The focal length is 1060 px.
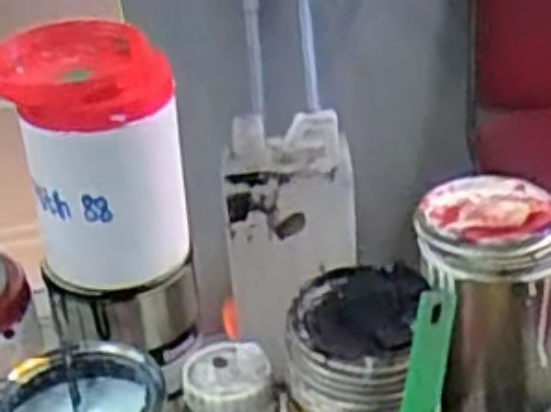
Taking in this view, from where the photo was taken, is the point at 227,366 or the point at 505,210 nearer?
the point at 227,366

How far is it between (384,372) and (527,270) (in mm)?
156

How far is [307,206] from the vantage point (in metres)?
0.772

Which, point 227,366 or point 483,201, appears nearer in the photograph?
point 227,366

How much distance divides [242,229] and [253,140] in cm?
6.7

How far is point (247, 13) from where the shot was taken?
2017 millimetres

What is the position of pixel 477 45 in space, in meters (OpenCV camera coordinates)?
(0.429, -0.340, 2.309)

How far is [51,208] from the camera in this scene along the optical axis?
0.695m

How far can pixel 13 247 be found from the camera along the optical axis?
235.1 cm

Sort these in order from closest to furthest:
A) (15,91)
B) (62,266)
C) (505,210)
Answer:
(15,91) → (62,266) → (505,210)

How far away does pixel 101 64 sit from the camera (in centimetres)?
69.6

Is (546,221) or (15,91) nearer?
(15,91)

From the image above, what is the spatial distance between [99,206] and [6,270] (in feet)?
0.301

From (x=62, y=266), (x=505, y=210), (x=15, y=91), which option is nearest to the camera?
(x=15, y=91)

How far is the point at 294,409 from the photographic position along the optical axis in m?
0.722

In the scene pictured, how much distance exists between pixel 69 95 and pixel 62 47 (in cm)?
6.4

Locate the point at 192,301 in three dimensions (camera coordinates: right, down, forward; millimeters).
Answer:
(-60, 69, 759)

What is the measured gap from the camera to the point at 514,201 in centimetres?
80.7

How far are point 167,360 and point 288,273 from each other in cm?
12.3

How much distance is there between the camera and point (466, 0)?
2.205 meters

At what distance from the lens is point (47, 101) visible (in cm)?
64.2

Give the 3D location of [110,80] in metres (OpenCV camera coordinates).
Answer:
(-0.104, -0.079, 0.669)

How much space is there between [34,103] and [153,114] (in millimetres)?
73
